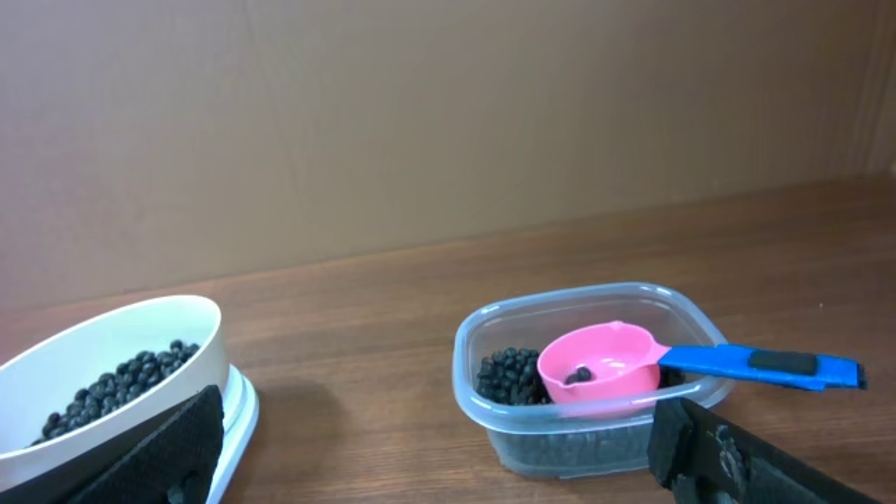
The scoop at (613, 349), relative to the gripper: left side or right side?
right
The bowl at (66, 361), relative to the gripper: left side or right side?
left
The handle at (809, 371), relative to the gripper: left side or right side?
right
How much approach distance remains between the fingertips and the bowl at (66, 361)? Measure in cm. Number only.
21.6
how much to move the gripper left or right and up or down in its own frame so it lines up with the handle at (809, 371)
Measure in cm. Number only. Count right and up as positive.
16.8, -6.5
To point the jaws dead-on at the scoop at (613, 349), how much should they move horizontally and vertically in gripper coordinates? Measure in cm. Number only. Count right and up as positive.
11.6, -12.0
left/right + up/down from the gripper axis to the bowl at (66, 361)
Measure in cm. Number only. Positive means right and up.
-30.3, -15.8
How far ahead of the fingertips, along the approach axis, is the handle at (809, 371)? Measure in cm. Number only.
9.4
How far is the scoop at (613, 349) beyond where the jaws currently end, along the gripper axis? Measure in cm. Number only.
18.5
